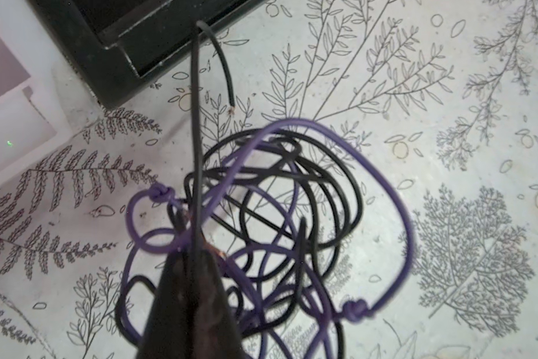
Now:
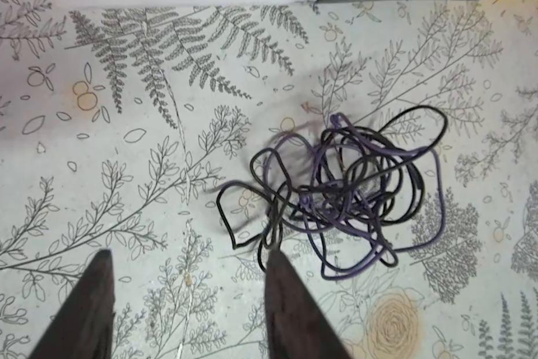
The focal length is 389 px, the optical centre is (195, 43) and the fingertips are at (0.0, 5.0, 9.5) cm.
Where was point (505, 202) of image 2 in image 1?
[535, 153]
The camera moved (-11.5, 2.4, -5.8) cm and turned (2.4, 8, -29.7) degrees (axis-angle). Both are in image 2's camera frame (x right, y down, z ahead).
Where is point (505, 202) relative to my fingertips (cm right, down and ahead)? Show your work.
Same point in image 1: (535, 153)
Lens distortion: small
Corrected for the turn = (535, 153) rotated by (-2.4, -8, 29.7) degrees = (365, 290)
Shift in x = 365 − 505 = -140 px
Pixels from centre = 365 − 195 = 170 px
Depth = (focal length × move right − pixels from centre × move ahead) / shift = (389 × (-11.5) − 170 × (-5.8)) / (-140) = (-4473.5 − (-986)) / (-140) = -3487.5 / (-140) = 24.9 cm
Right of the camera ≈ 20.0 cm
Down from the camera ≈ 9.6 cm
Offset = (right, down, depth) − fingertips = (20.0, 9.6, 24.9) − (0.0, 5.0, 9.5) = (20.0, 4.6, 15.4) cm
Between the fingers? no
